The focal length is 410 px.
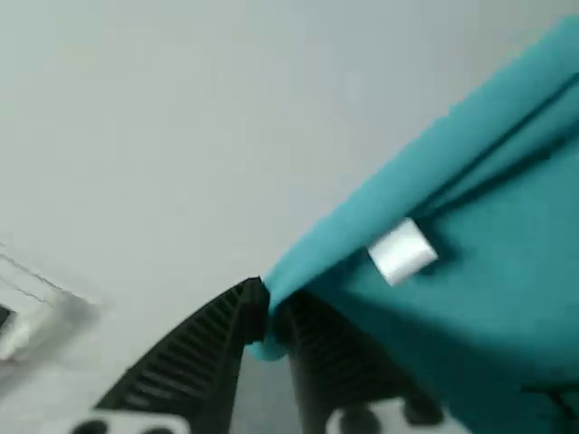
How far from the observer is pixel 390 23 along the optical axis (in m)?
0.407

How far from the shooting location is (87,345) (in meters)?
0.508

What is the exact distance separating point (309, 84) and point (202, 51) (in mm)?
111

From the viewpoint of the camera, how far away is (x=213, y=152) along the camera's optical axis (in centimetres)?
43.6

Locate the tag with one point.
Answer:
(403, 252)

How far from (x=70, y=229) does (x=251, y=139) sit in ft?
0.719

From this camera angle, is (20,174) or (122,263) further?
(122,263)

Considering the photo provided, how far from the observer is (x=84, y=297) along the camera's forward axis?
1.572ft

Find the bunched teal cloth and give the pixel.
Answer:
(488, 227)

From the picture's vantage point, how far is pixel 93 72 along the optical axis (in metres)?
0.394

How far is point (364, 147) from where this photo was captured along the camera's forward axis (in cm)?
45.3

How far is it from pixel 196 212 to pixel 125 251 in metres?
0.094

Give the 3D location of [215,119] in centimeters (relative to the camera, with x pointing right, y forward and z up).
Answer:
(-7.5, 42.4, 10.2)

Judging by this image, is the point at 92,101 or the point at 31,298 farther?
the point at 31,298

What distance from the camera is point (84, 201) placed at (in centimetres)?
43.6

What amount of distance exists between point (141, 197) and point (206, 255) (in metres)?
0.099

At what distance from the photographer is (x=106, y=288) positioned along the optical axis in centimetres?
47.9

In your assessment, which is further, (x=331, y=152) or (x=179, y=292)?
(x=179, y=292)

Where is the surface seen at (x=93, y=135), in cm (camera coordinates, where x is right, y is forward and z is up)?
(-19.6, 41.4, 8.4)
